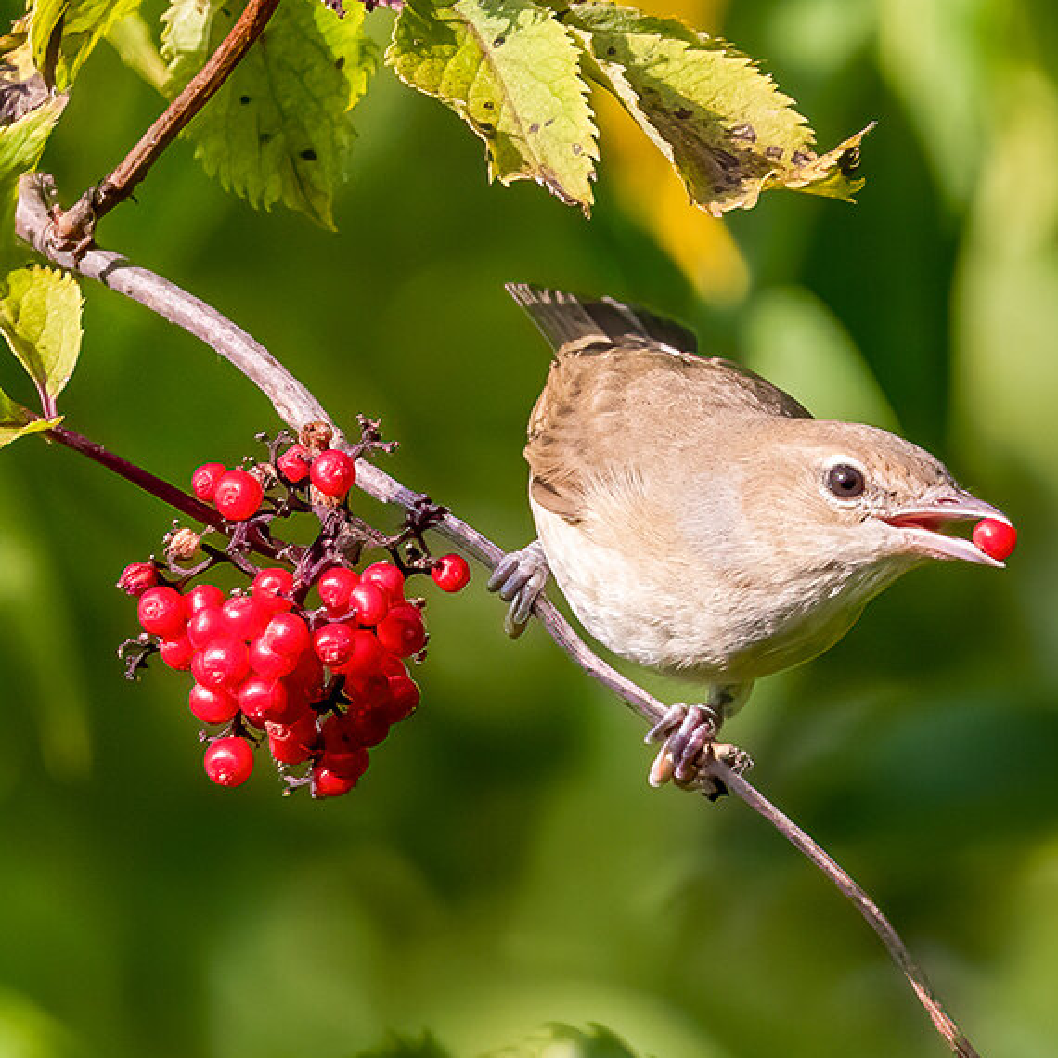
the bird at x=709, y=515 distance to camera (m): 0.348
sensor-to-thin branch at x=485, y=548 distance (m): 0.273
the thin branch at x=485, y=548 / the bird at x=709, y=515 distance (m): 0.081
